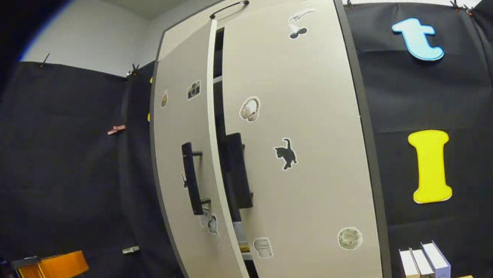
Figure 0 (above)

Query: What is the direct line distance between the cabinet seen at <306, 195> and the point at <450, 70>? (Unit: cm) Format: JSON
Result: {"estimate_cm": 90.4}
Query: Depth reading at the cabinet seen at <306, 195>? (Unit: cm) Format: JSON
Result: {"estimate_cm": 40.0}
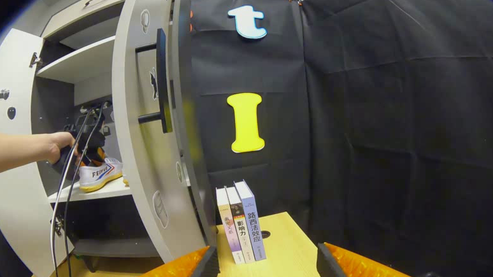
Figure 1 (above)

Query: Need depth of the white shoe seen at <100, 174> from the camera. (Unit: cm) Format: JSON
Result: {"estimate_cm": 46.2}
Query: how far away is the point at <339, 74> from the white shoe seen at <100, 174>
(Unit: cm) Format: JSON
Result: {"estimate_cm": 104.1}
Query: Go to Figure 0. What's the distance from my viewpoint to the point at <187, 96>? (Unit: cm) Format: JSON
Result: {"estimate_cm": 51.1}
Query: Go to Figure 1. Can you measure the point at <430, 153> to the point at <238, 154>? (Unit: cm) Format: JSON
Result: {"estimate_cm": 82.9}
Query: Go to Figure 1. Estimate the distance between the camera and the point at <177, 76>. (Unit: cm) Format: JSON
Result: {"estimate_cm": 43.1}
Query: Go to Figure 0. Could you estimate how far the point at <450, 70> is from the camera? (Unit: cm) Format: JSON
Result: {"estimate_cm": 69.2}
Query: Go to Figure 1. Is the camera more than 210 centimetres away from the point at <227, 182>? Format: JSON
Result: {"estimate": false}
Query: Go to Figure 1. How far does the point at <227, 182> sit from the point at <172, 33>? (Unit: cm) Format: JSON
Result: {"estimate_cm": 77.4}
